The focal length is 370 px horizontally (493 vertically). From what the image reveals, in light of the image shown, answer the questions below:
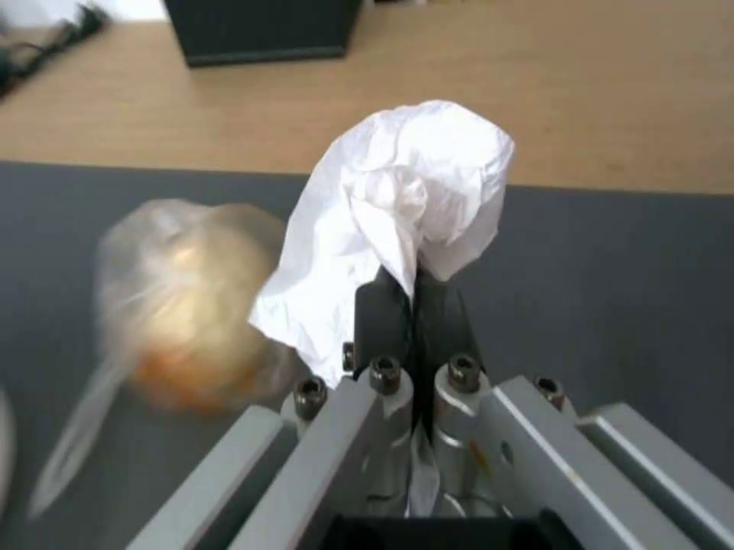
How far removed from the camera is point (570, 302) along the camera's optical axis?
232 millimetres

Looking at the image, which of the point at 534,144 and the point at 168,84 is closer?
the point at 534,144

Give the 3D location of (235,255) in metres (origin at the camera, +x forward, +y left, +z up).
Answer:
(0.200, 0.072, 0.008)

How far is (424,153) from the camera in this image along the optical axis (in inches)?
5.73

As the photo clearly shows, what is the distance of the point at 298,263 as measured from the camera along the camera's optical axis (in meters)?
0.151

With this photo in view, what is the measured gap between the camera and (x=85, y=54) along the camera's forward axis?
521 mm

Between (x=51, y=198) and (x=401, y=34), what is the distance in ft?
1.242

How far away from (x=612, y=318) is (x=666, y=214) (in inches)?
3.24

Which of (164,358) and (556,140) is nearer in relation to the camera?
(164,358)

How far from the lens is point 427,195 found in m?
0.139

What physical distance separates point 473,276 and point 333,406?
0.186 meters

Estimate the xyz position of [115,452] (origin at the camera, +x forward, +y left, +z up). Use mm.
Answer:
(222, 153, -80)

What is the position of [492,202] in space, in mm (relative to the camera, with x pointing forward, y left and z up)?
(142, -47, 21)

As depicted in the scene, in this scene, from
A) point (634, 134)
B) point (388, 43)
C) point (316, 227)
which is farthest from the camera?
point (388, 43)

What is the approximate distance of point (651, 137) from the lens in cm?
29.5

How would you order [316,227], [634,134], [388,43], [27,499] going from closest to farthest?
[316,227]
[27,499]
[634,134]
[388,43]

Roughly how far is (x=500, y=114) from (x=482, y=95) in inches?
1.12

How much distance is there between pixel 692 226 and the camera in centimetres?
24.7

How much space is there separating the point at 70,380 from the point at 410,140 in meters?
0.256

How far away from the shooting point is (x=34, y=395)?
0.804 ft

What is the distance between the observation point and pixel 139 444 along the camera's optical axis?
223 mm

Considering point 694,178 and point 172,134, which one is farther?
point 172,134

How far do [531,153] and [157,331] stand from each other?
0.925 ft
